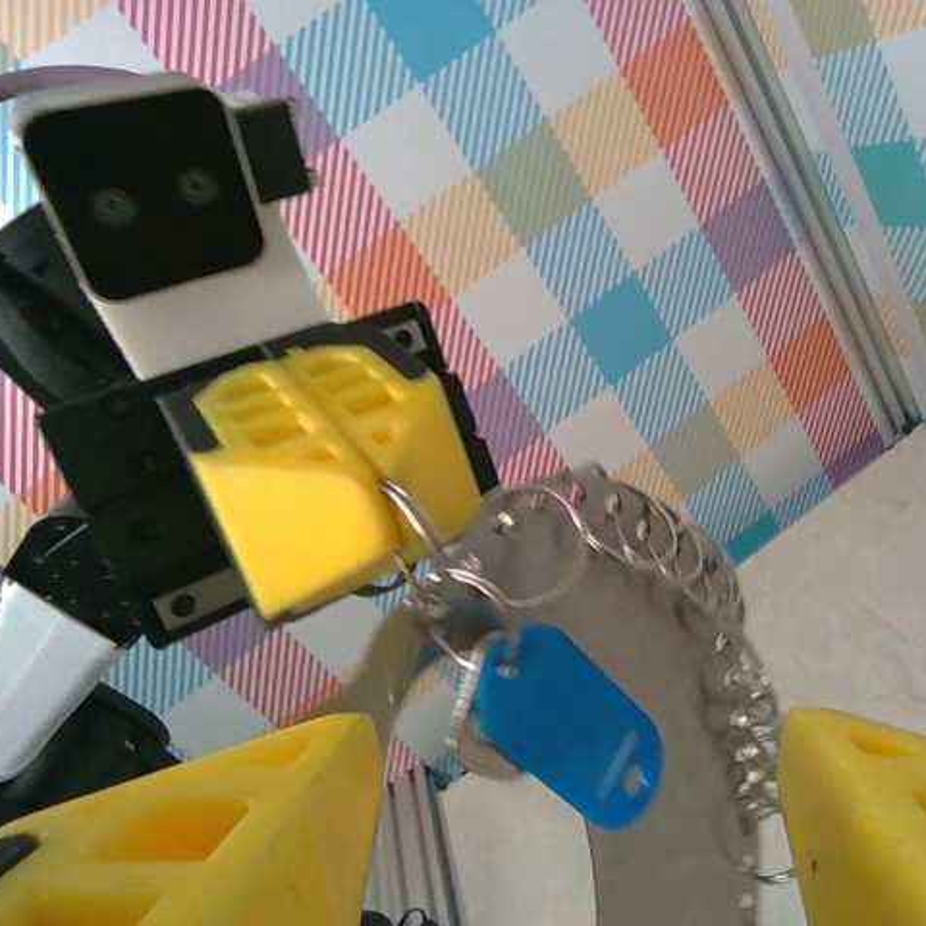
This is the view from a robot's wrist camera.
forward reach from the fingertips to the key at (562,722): 4.1 centimeters
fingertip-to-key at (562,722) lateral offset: left by 0.2 centimeters
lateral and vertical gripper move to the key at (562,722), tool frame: left by 0.2 centimeters, then down by 3.6 centimeters
